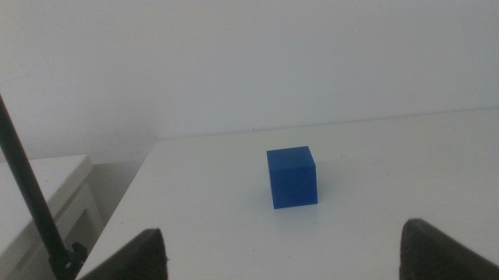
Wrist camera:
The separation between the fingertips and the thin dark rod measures 39 centimeters.
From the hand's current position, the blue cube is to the right.
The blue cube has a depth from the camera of 42 centimeters.
